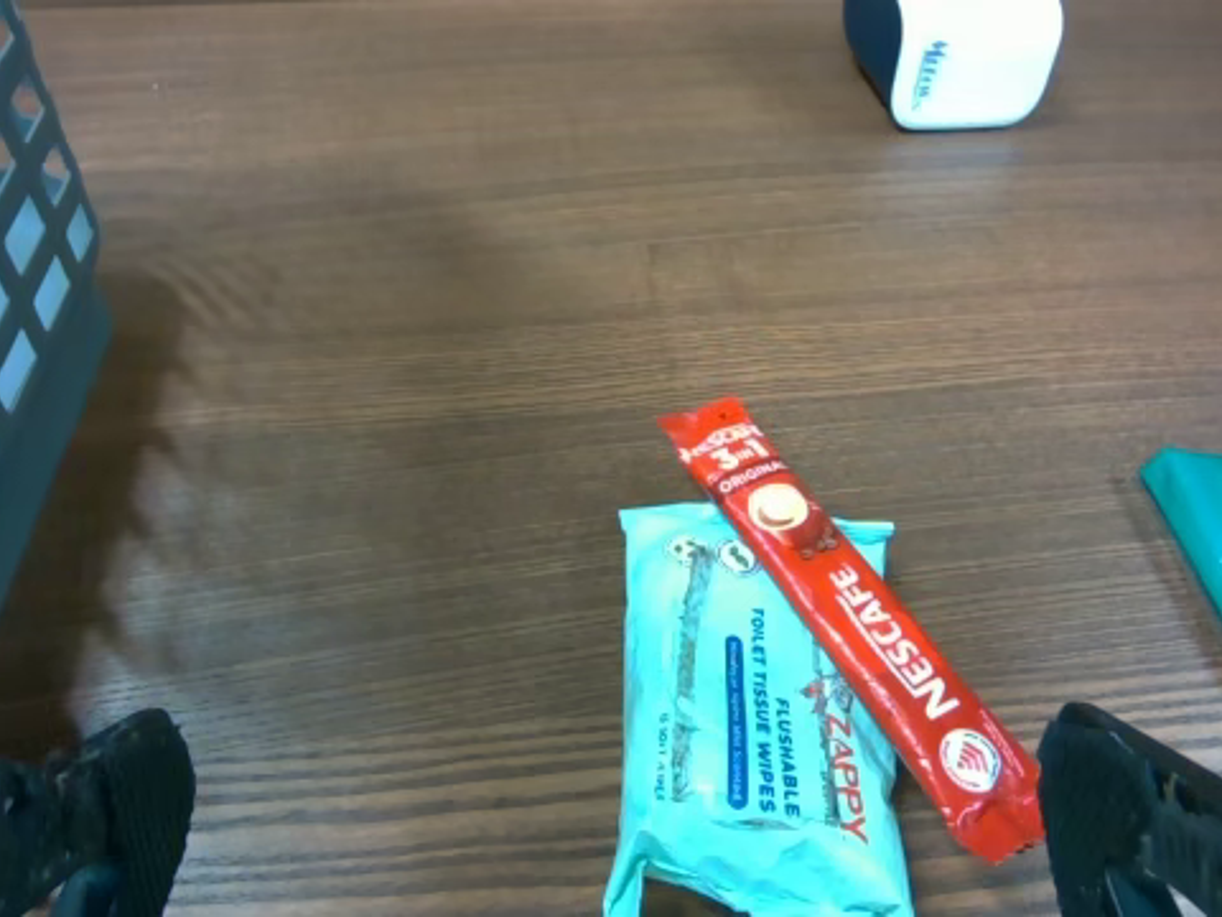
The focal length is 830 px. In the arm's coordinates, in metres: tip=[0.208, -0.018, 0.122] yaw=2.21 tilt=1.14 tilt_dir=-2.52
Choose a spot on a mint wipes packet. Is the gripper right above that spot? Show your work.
Mint wipes packet: at (759, 826)
Where the gripper would land: below the image
Gap right in the image ≈ 0.036 m
Gap up in the image ≈ 0.020 m
Image right, in the arm's axes = (cos(yaw), sin(yaw)) = (cos(2.21), sin(2.21)) = (-0.597, 0.803)
Image up, in the arm's axes = (-sin(yaw), cos(yaw)) = (-0.803, -0.597)
Move = gap right · image right + gap up · image up = 0.036 · (-0.597, 0.803) + 0.020 · (-0.803, -0.597) = (-0.038, 0.017) m
Target = tip + move = (0.208, -0.018) + (-0.038, 0.017) = (0.170, -0.001) m
Distance to move = √((-0.038)² + 0.017²) = 0.042 m
Lined up (within 0.02 m)? 0.042 ≥ 0.02, so no
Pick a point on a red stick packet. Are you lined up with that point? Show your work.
Red stick packet: at (976, 767)
Where the gripper would land: below the image
Gap right in the image ≈ 0.091 m
Gap up in the image ≈ 0.035 m
Image right, in the arm's axes = (cos(yaw), sin(yaw)) = (cos(2.21), sin(2.21)) = (-0.597, 0.803)
Image up, in the arm's axes = (-sin(yaw), cos(yaw)) = (-0.803, -0.597)
Move = gap right · image right + gap up · image up = 0.091 · (-0.597, 0.803) + 0.035 · (-0.803, -0.597) = (-0.082, 0.052) m
Target = tip + move = (0.208, -0.018) + (-0.082, 0.052) = (0.126, 0.034) m
Distance to move = √((-0.082)² + 0.052²) = 0.097 m
Lined up (within 0.02 m)? 0.097 ≥ 0.02, so no
